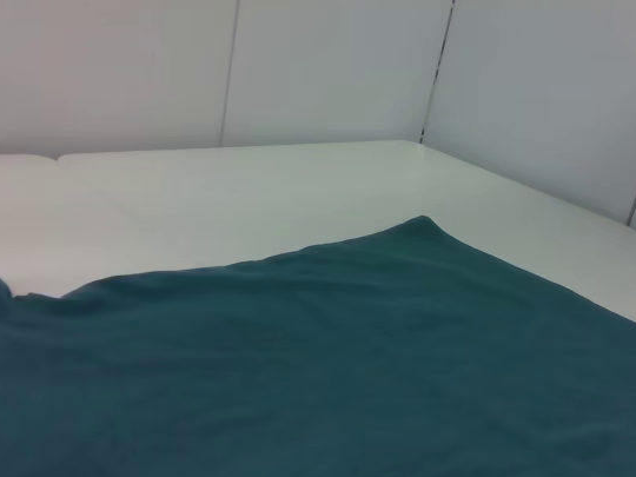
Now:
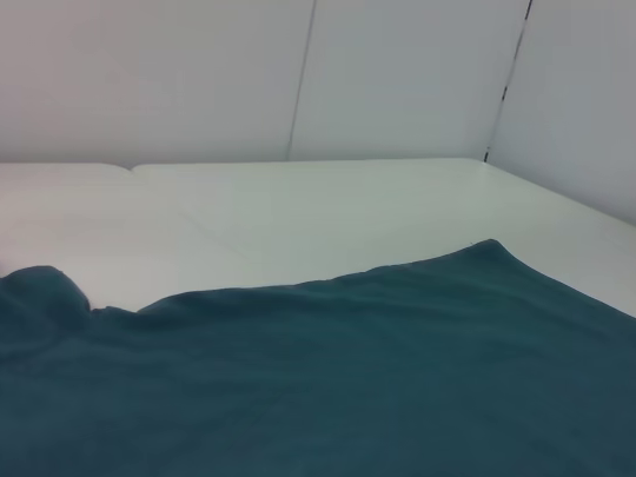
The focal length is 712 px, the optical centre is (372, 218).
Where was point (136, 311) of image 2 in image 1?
[59, 297]
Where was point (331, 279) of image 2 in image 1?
[263, 259]
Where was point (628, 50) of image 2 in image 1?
[550, 29]
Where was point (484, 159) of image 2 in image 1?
[419, 141]
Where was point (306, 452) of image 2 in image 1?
[231, 422]
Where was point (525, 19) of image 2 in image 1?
[453, 1]
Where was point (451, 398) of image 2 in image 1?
[377, 365]
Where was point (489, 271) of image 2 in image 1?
[419, 246]
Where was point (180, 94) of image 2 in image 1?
[105, 82]
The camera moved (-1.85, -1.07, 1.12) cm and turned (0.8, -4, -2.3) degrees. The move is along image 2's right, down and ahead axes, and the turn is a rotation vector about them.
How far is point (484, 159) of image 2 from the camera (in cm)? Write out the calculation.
Same point in image 1: (419, 141)
Lens distortion: small
Corrected for the turn = (419, 141) rotated by (-0.8, 4, 2.3) degrees = (472, 153)
Disparity in x = 472 - 484 = -12 px
Pixels from centre = 472 - 372 = 100 px
Depth = (focal length * move right - pixels from centre * move ahead) / disparity = (712 * (-1.85) - 100 * 1.12) / (-12) = (-1317.2 - 112) / (-12) = -1429.2 / (-12) = 119.1 cm
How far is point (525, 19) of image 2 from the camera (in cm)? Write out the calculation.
Same point in image 1: (453, 1)
Lens distortion: small
Corrected for the turn = (453, 1) rotated by (-0.8, 4, 2.3) degrees = (512, 14)
Disparity in x = 512 - 525 = -13 px
Pixels from centre = 512 - 372 = 140 px
Depth = (focal length * move right - pixels from centre * move ahead) / disparity = (712 * (-1.85) - 140 * 1.12) / (-13) = (-1317.2 - 156.8) / (-13) = -1474 / (-13) = 113.4 cm
